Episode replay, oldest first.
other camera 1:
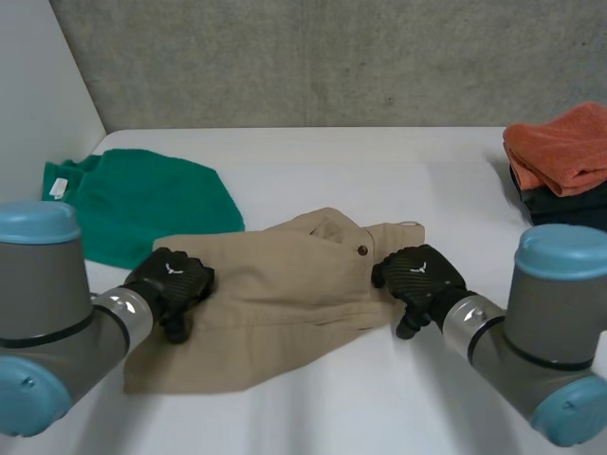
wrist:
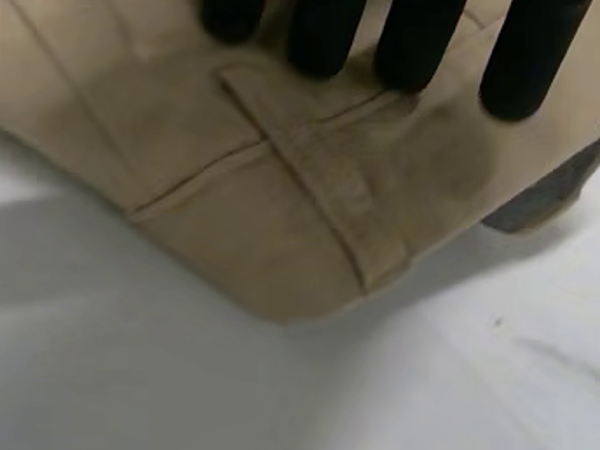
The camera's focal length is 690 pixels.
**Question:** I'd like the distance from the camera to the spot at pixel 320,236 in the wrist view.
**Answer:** Approximately 15.7 cm.

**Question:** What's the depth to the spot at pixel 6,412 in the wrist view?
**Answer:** Looks like 12.0 cm.

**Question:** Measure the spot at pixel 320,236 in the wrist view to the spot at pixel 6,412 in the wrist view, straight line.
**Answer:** approx 7.5 cm

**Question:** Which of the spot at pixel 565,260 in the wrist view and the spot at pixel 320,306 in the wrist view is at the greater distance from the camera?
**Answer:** The spot at pixel 565,260 in the wrist view is the more distant one.

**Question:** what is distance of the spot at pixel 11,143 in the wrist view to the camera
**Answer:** That's 15.1 cm.

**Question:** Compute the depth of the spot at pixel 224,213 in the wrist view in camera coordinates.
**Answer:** I'd estimate 15.5 cm.

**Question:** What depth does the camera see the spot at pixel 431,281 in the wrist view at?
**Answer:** Somewhere near 18.7 cm.

